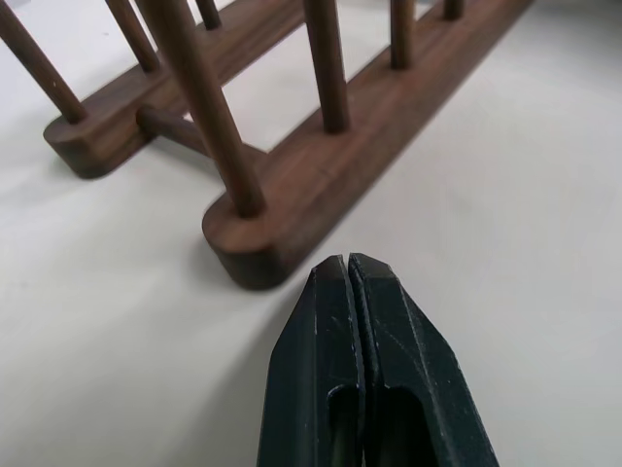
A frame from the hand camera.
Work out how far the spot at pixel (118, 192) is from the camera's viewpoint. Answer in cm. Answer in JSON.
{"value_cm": 15.7}
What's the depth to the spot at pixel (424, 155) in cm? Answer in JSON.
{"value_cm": 13.5}
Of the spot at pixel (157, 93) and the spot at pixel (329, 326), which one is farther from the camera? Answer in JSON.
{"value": "spot at pixel (157, 93)"}
